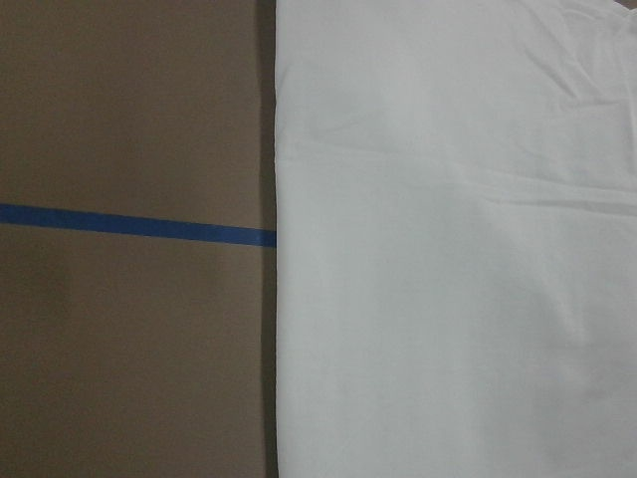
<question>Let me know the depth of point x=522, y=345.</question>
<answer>12.4 inches</answer>
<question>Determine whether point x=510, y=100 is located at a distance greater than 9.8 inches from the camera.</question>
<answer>Yes</answer>
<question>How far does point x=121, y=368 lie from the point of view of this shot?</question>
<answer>9.5 inches</answer>
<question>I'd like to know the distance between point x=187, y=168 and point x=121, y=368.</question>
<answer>4.5 inches</answer>
